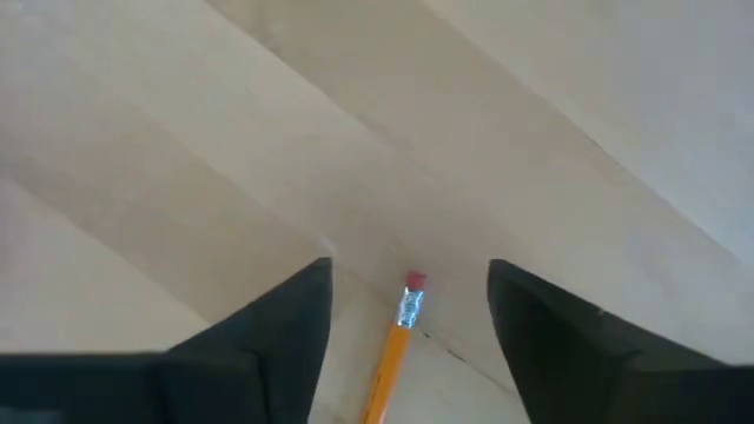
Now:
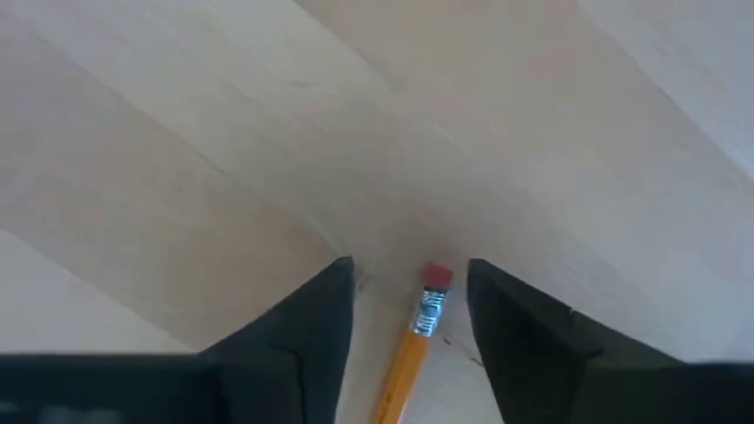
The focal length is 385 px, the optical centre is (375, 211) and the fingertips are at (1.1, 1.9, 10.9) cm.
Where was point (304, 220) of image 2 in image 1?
[314, 237]
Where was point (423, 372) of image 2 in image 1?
[405, 363]
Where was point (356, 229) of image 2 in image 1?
[353, 243]
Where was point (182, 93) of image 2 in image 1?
[228, 146]
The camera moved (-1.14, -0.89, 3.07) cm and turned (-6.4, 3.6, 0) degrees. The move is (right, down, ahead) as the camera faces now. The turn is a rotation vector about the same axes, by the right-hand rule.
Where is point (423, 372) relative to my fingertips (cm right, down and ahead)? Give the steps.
In image 1: (405, 363)
Lens distortion: small
Corrected for the turn = (405, 363) rotated by (6.4, -3.6, 0) degrees = (380, 315)
Disparity in y = 315 - 372 = -57 px
Pixels from centre = 315 - 211 = 104 px
Depth = (focal length * move down - pixels from centre * move ahead) / disparity = (385 * (-0.89) - 104 * 3.07) / (-57) = (-342.65 - 319.28) / (-57) = -661.93 / (-57) = 11.6 cm
Right of the camera = (x - centre x) * depth / focal length = (423 - 375) * 11.6 / 385 = 1.4 cm
Down from the camera = (y - centre y) * depth / focal length = (372 - 211) * 11.6 / 385 = 4.9 cm
Offset = (right, down, depth) - fingertips = (1.4, 4.9, 11.6) - (1.1, 1.9, 10.9) = (0.3, 3.0, 0.7) cm
Between the fingers? no
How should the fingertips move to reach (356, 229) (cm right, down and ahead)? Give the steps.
In image 1: (353, 243)
Lens distortion: small
Corrected for the turn = (353, 243) rotated by (6.4, -3.6, 0) degrees = (329, 200)
Disparity in y = 200 - 229 = -29 px
Pixels from centre = 200 - 211 = -11 px
Depth = (focal length * move down - pixels from centre * move ahead) / disparity = (385 * (-0.89) - (-11) * 3.07) / (-29) = (-342.65 - (-33.77)) / (-29) = -308.88 / (-29) = 10.7 cm
Right of the camera = (x - centre x) * depth / focal length = (356 - 375) * 10.7 / 385 = -0.5 cm
Down from the camera = (y - centre y) * depth / focal length = (229 - 211) * 10.7 / 385 = 0.5 cm
Offset = (right, down, depth) - fingertips = (-0.5, 0.5, 10.7) - (1.1, 1.9, 10.9) = (-1.6, -1.4, -0.2) cm
Between the fingers? maybe
